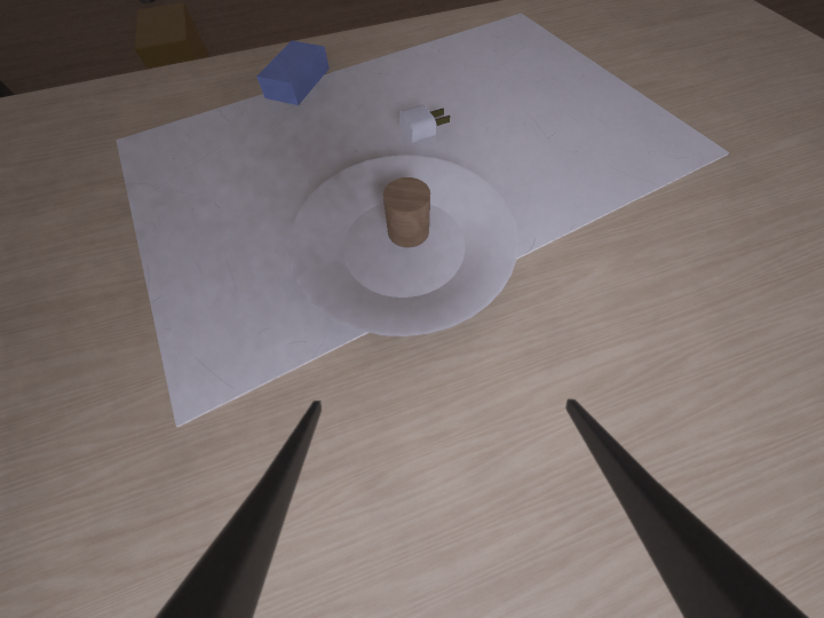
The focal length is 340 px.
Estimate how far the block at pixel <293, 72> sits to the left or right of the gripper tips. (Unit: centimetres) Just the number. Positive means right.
-13.2
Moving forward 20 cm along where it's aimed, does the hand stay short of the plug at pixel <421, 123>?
yes
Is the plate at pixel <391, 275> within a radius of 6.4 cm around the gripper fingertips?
no
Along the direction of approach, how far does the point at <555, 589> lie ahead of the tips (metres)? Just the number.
0.013
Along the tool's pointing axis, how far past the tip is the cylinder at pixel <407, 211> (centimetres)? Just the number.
14.6
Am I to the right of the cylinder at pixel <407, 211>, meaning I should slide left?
yes
